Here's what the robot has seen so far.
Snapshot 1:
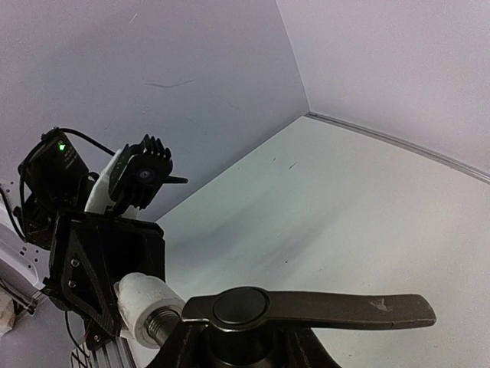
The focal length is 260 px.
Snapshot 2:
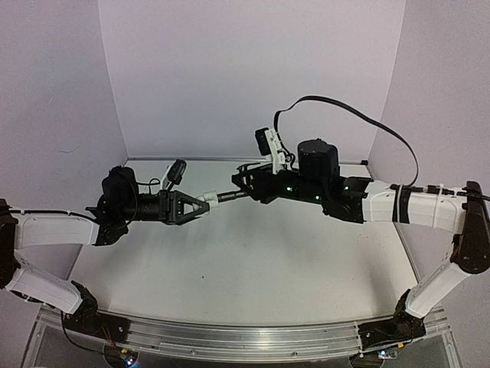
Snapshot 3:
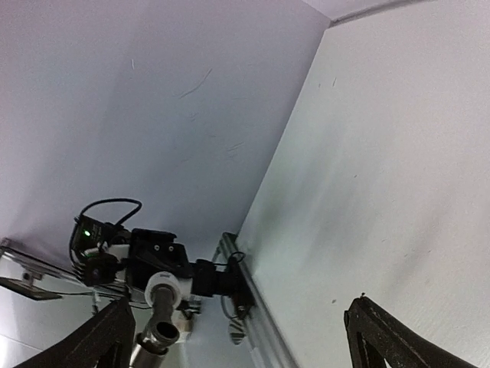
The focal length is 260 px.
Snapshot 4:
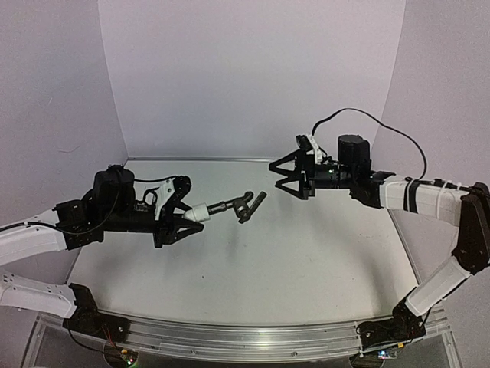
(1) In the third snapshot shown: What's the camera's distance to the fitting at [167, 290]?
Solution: about 248 millimeters
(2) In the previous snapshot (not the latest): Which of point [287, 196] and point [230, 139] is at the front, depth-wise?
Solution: point [287, 196]
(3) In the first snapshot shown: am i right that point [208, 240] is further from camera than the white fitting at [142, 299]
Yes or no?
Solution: yes
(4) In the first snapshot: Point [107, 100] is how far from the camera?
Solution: about 518 millimeters
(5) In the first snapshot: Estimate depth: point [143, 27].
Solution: about 494 millimeters
